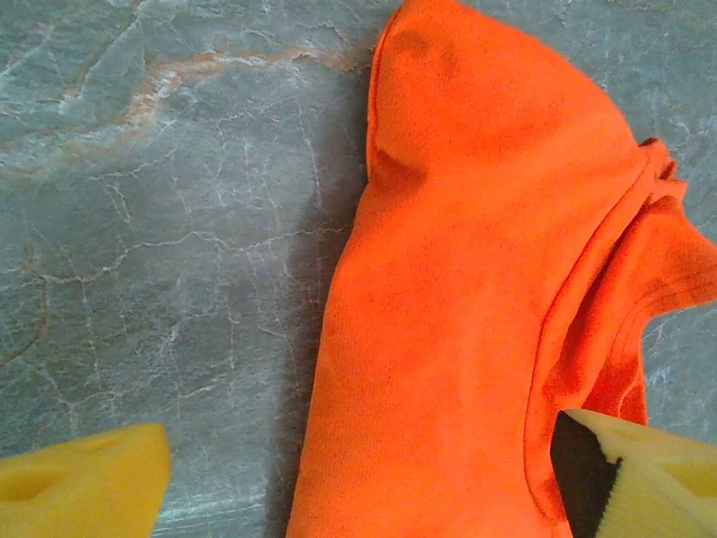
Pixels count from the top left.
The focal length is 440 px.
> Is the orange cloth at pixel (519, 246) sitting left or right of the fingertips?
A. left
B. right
B
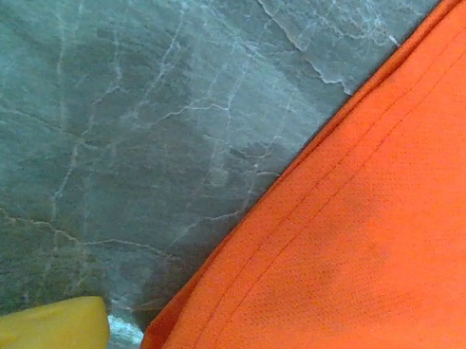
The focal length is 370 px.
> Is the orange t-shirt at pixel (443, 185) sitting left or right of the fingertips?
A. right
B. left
A
